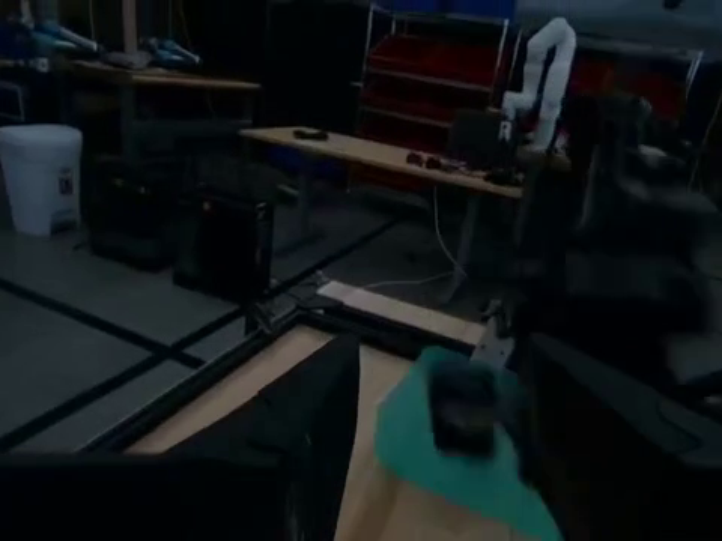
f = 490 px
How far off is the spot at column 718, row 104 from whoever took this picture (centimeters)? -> Depth: 382.9 cm.
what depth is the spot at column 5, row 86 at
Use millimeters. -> I'd estimate 3558 mm.
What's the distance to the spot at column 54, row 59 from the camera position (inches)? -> The camera is 135.2 in from the spot at column 54, row 59.
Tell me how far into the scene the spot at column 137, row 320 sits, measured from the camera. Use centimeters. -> Its depth is about 239.4 cm.
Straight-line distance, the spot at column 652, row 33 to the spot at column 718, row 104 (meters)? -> Around 0.814 m.
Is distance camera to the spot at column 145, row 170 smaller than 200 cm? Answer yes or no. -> no
